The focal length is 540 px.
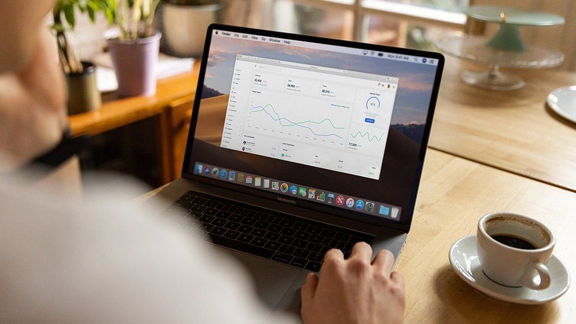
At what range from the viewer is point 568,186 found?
108cm

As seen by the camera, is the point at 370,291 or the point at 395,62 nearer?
the point at 370,291

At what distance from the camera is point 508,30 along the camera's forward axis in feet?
5.20

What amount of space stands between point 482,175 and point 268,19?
75.3 inches

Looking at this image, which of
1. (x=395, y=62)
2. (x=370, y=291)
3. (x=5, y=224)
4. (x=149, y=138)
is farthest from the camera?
(x=149, y=138)

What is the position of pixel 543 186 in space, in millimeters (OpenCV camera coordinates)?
(515, 50, 1083)

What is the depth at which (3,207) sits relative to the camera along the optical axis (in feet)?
1.22

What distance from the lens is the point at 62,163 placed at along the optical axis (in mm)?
437

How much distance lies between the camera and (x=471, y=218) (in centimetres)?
97

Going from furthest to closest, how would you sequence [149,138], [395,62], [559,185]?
[149,138] → [559,185] → [395,62]

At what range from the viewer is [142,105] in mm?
1795

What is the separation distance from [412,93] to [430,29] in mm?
1648

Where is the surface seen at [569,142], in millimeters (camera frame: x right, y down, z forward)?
(660, -45, 1261)

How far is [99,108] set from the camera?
5.77ft

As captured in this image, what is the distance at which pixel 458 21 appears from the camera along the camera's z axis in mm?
2256

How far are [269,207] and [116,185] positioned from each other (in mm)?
265

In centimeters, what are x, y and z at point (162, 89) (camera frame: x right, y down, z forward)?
(-45, -26, 194)

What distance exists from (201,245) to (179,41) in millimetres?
1482

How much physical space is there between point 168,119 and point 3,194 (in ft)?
5.11

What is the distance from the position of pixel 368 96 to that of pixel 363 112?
0.09 feet

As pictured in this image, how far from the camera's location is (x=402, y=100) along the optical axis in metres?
0.91

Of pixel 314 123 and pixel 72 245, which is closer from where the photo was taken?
pixel 72 245

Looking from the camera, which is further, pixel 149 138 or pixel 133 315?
pixel 149 138
